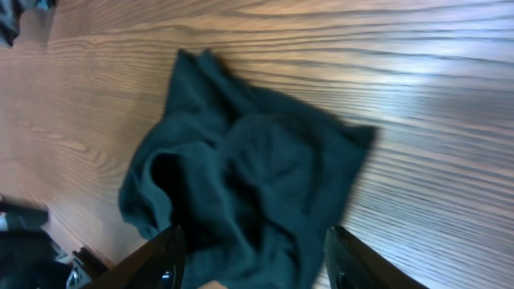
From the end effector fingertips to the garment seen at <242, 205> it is 9.4 cm.
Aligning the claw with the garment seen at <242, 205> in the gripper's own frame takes 1.0 cm to the left and 4.7 cm down.
